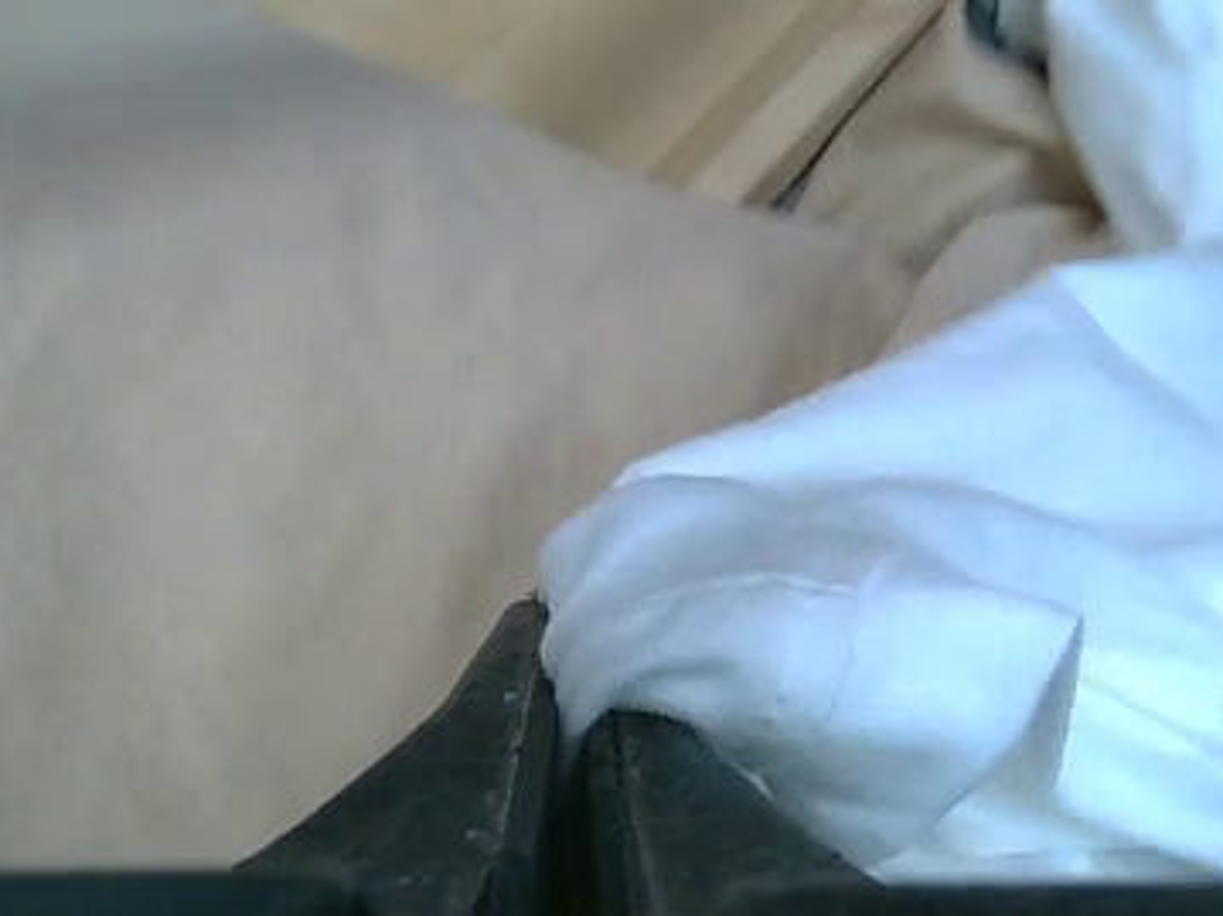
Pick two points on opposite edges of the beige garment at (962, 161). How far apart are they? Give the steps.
Physical size ≈ 7.6 cm
Edges: (829, 222), (1058, 118)
Apparent size = √((1058 - 829)² + (222 - 118)²) = 252 px
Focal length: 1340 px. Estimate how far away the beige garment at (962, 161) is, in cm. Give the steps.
Distance from the camera = focal length · physical size / apparent size = 1340 · 7.6 / 252 = 40.4 cm
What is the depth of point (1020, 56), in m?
0.436
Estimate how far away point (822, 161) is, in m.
0.427
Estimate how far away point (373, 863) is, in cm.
7.9
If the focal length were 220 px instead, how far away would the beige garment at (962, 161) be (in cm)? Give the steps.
Distance from the camera = focal length · physical size / apparent size = 220 · 7.6 / 252 = 6.6 cm
